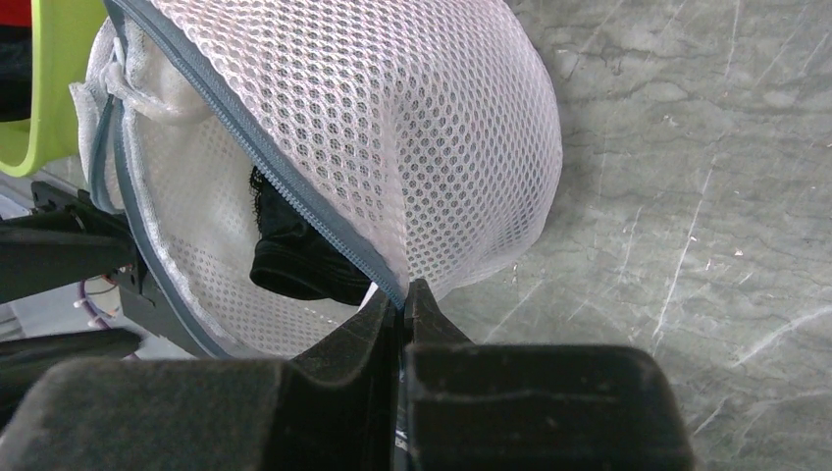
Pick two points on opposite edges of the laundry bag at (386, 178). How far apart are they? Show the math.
Physical span ~ 22.0 cm
Edge pixels: (87, 178), (557, 178)
Span in pixels = 557 - 87 = 470 px
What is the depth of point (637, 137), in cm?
19.2
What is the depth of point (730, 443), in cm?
20.6
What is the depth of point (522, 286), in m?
0.237
